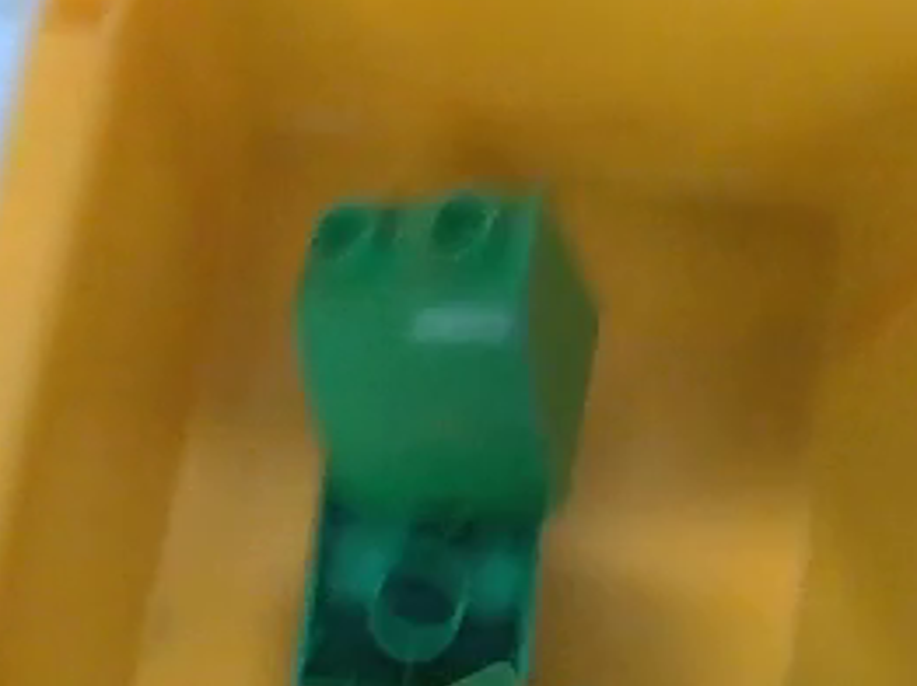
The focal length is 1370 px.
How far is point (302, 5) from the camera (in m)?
0.180
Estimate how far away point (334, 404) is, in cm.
17.5
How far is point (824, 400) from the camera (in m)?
0.212
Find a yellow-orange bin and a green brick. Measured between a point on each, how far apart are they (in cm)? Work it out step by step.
Yellow-orange bin: pixel (817, 89), depth ≈ 18.2 cm
Green brick: pixel (442, 309), depth ≈ 16.6 cm
Difference in the image plane ≈ 6.0 cm
Depth difference = 18.2 - 16.6 = 1.6 cm
Distance = √(difference in the image plane² + depth difference²) = √(6.0² + 1.6²) = 6.2 cm
